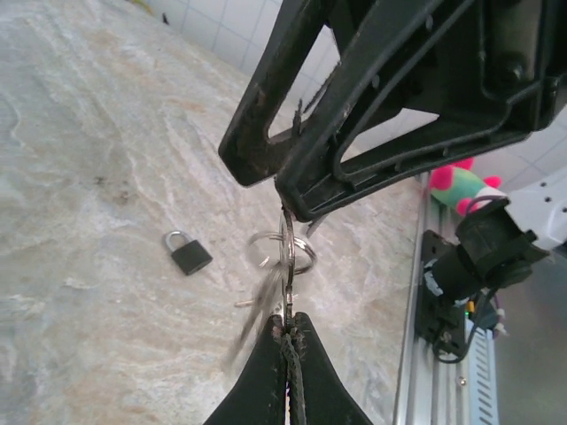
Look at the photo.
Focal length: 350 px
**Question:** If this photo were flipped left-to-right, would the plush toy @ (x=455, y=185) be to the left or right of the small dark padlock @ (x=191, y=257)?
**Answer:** Left

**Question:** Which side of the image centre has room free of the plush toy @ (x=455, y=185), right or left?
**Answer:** Left

